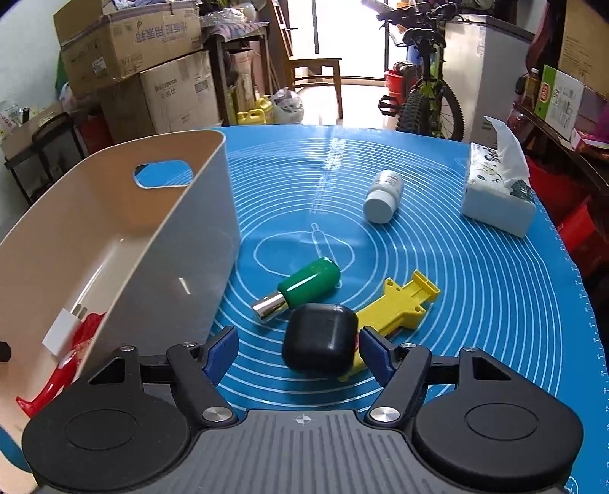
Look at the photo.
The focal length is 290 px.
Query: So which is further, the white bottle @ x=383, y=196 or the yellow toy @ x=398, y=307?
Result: That's the white bottle.
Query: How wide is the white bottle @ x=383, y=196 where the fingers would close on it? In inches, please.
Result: About 1.3 in.
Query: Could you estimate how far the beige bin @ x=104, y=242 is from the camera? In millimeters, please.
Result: It's about 287 mm away.
